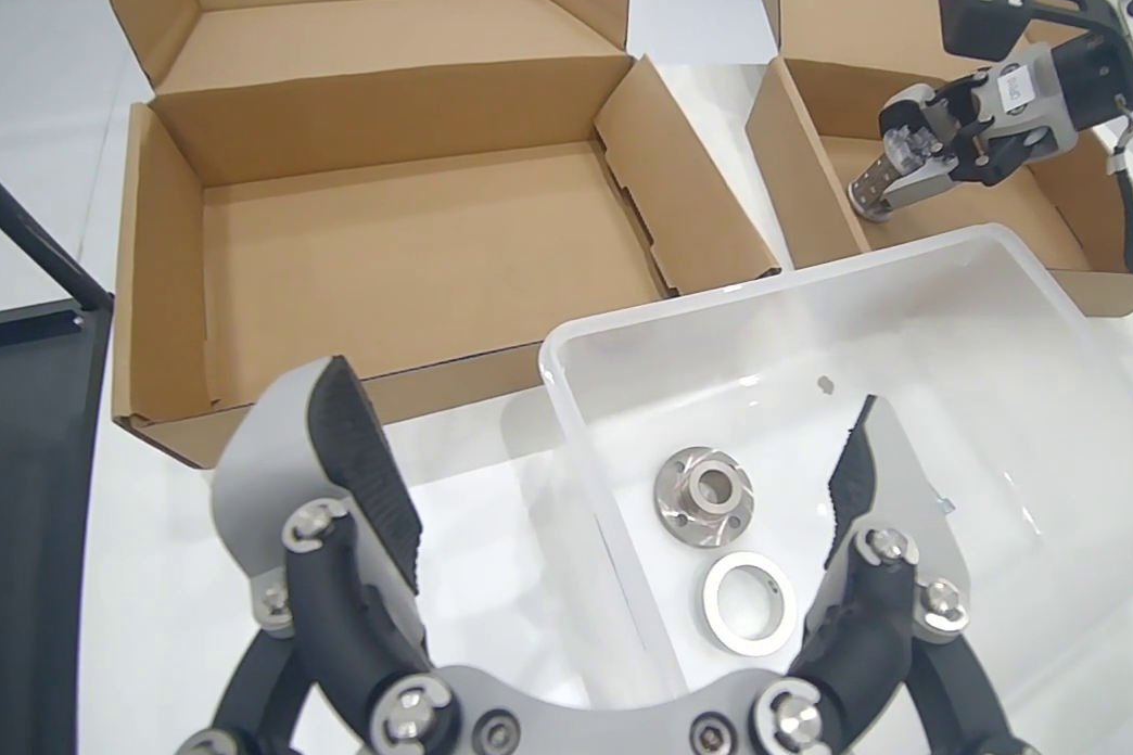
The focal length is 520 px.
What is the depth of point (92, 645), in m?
0.23
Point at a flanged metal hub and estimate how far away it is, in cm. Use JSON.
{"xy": [704, 495], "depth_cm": 29.6}
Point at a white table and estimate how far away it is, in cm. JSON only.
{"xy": [500, 472], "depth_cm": 29.6}
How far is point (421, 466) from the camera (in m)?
0.29
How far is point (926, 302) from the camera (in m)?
0.35
